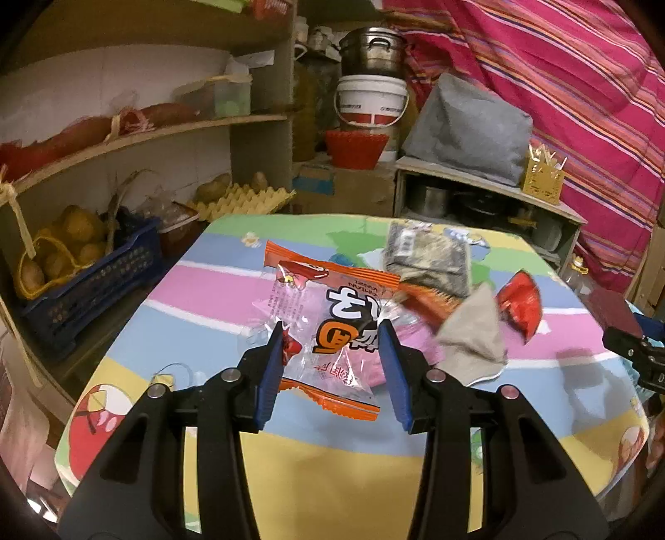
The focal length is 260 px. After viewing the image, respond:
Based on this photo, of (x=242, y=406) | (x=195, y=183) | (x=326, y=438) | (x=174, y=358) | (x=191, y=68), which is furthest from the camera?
(x=195, y=183)

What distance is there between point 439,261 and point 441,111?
2.582ft

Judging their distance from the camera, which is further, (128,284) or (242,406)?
(128,284)

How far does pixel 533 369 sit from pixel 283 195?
808 mm

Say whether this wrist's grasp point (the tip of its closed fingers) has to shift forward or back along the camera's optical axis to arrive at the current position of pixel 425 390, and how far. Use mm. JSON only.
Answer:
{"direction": "back", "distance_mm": 61}

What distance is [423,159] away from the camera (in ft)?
3.128

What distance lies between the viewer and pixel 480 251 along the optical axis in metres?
0.443

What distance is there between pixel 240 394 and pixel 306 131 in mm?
1016

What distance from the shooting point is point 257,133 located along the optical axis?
2.597ft

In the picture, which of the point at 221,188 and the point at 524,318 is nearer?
the point at 524,318

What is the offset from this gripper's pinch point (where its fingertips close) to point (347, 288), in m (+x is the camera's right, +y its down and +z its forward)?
(0.008, -0.022, 0.002)

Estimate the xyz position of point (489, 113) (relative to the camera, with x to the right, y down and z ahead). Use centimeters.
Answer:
(55.7, -53.7, 66.7)

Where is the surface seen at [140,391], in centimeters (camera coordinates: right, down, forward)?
(-18.9, 12.5, 17.7)

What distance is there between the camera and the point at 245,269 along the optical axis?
368 millimetres

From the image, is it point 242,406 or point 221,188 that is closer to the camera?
point 242,406

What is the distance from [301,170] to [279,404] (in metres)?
0.783

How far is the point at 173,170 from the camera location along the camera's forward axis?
648 mm

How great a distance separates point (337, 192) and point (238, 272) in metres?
0.544

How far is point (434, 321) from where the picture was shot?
0.892 ft

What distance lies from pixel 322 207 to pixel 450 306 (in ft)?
2.199

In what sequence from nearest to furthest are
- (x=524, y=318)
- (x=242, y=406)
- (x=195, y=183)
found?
(x=242, y=406)
(x=524, y=318)
(x=195, y=183)

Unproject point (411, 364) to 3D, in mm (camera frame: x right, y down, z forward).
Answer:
(28, 35, 82)

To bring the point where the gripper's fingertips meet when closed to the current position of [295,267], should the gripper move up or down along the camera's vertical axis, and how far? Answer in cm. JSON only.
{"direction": "up", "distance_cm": 3.3}

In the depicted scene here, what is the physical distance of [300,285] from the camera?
0.134 metres

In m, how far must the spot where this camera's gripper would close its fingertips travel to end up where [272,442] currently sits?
0.121

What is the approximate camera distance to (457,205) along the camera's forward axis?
2.941 feet

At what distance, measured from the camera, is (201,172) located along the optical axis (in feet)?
2.514
